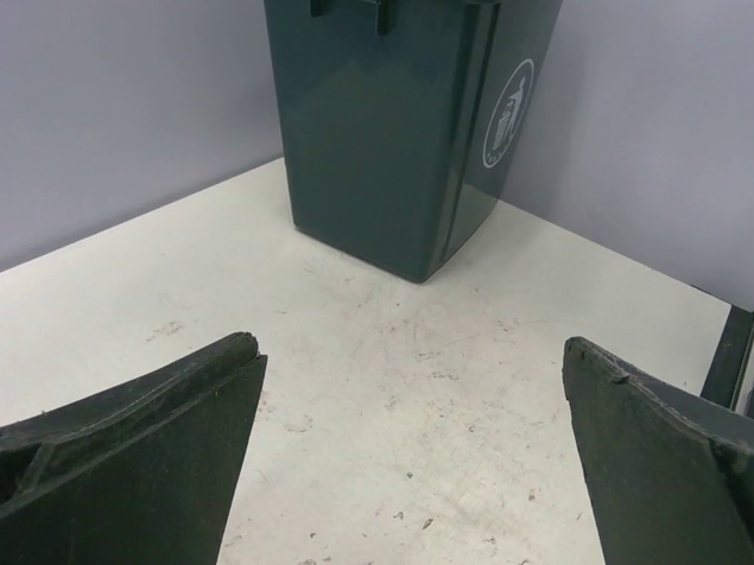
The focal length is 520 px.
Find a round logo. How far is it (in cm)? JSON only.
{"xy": [512, 107], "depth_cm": 59.7}
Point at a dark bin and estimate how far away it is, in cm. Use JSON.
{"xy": [406, 69], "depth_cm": 47.3}
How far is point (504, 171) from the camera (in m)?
0.730
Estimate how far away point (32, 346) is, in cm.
50.2
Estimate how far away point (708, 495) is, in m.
0.072
